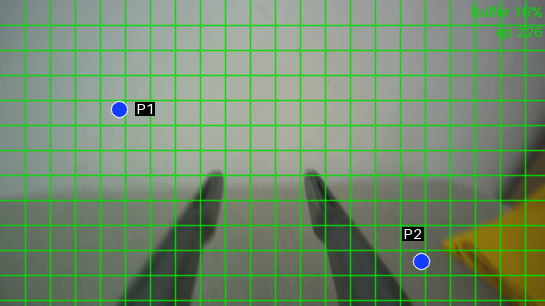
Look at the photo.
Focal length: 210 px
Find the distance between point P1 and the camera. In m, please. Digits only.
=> 0.422
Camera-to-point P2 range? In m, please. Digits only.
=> 0.248
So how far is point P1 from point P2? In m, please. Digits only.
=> 0.564
